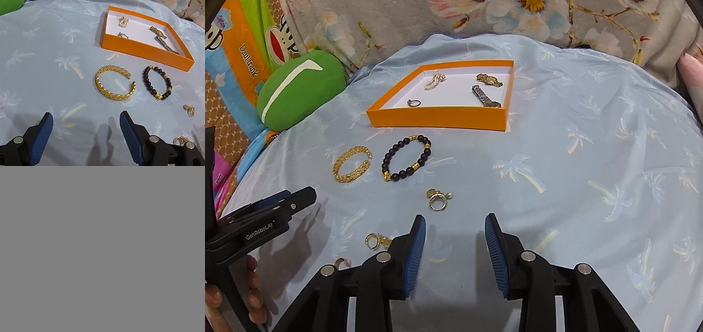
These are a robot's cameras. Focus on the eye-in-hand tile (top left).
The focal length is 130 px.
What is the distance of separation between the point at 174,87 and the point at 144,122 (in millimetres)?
105

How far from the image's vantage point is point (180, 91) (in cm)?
20.6

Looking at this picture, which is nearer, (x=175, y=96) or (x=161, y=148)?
(x=161, y=148)

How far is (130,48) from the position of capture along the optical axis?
0.771 feet

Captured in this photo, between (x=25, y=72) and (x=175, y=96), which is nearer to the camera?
(x=25, y=72)

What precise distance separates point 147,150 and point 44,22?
317 mm

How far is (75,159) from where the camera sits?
0.109 metres

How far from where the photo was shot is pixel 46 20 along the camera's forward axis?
27.6 centimetres

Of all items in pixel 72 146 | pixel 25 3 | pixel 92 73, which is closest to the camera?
pixel 72 146

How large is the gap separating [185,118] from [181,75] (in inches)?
4.13

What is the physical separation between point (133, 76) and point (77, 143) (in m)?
0.131

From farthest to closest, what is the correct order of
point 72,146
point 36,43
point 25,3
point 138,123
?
point 25,3
point 36,43
point 138,123
point 72,146

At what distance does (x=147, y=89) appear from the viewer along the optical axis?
7.60 inches

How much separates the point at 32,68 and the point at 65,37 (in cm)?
10.3

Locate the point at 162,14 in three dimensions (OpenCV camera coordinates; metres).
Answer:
(0.229, -0.243, 0.403)

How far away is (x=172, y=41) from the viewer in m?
0.336

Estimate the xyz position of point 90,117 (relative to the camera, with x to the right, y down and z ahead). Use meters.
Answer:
(-0.013, 0.038, 0.144)

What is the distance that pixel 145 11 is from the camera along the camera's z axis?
391 mm

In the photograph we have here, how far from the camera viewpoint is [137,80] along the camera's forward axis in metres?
0.200

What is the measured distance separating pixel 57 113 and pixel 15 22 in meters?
0.276

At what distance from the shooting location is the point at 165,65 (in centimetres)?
24.9

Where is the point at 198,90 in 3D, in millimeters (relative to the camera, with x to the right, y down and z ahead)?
(202, 18, 222)

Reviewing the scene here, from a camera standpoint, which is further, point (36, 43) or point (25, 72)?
point (36, 43)
